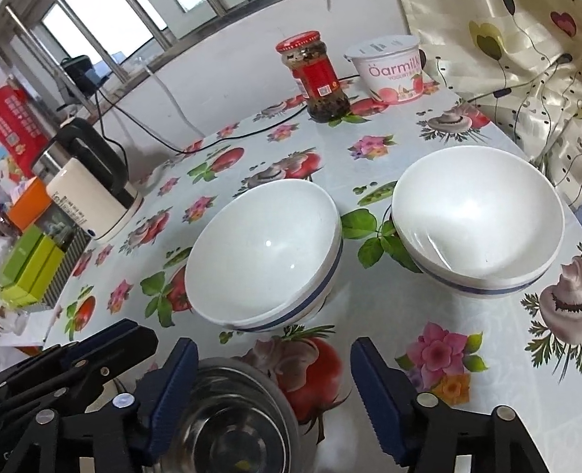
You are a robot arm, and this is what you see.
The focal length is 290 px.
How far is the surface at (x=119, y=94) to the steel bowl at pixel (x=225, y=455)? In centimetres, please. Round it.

roughly 74 centimetres

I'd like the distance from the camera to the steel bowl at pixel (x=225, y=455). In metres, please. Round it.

roughly 0.16 metres

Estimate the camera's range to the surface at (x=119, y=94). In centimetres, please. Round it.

roughly 55 centimetres

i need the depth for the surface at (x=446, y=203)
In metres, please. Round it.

roughly 0.18 metres

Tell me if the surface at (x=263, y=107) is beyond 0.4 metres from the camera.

yes

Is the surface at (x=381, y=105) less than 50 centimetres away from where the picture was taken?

yes

